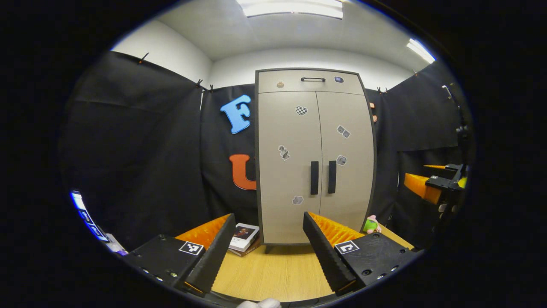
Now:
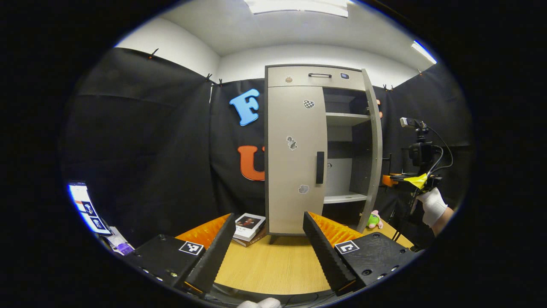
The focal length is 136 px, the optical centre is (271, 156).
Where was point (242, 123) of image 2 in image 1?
[233, 131]
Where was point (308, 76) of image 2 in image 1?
[300, 81]
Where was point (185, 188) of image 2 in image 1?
[177, 198]
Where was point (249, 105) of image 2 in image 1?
[241, 111]
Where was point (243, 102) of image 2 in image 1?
[235, 108]
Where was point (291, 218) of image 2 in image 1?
[285, 228]
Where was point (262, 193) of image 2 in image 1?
[254, 203]
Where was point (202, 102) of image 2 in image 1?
[193, 109]
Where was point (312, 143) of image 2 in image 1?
[304, 151]
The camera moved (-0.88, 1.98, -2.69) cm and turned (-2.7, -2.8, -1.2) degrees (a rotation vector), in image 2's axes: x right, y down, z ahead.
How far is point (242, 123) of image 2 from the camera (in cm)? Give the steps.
In image 1: (233, 131)
Lens distortion: too large to triangulate
Depth by eye ≈ 111.2 cm
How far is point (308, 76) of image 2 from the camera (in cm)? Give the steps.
In image 1: (300, 81)
Lens distortion: too large to triangulate
Depth by eye ≈ 53.1 cm
